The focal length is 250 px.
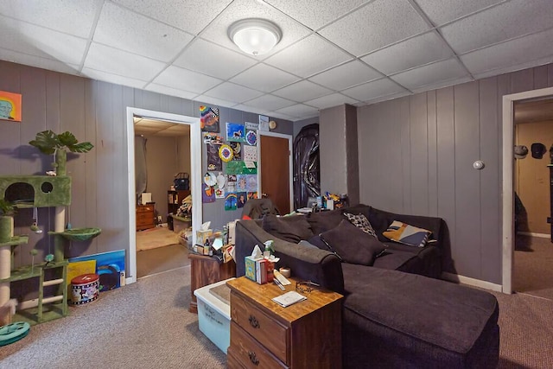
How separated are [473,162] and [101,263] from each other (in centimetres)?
440

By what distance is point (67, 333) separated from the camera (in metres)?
2.09

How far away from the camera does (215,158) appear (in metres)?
3.79

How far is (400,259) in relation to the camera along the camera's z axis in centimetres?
246

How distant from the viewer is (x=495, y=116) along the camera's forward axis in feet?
9.13

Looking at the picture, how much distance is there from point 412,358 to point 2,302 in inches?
122

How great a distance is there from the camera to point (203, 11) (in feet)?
5.50

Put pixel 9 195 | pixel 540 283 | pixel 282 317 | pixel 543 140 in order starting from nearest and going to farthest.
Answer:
pixel 282 317
pixel 9 195
pixel 540 283
pixel 543 140

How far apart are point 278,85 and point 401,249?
7.69ft

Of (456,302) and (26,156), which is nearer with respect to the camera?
(456,302)

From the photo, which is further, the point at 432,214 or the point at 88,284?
the point at 432,214

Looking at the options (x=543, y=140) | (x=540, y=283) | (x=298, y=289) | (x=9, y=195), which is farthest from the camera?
(x=543, y=140)

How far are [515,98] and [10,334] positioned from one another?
5.03 meters

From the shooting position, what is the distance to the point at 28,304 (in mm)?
2434

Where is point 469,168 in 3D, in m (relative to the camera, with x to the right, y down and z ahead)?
(2.27, -0.19, 2.98)

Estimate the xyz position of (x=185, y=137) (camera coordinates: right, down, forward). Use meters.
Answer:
(-2.41, -1.24, 6.73)

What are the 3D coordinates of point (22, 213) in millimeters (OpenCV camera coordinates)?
(-2458, 275, 2457)

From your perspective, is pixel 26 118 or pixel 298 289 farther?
pixel 26 118

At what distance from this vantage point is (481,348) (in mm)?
1244

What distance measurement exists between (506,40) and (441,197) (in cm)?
176

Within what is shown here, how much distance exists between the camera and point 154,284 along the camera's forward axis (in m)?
3.04

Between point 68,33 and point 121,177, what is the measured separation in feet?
5.12

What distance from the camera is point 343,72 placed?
267 centimetres
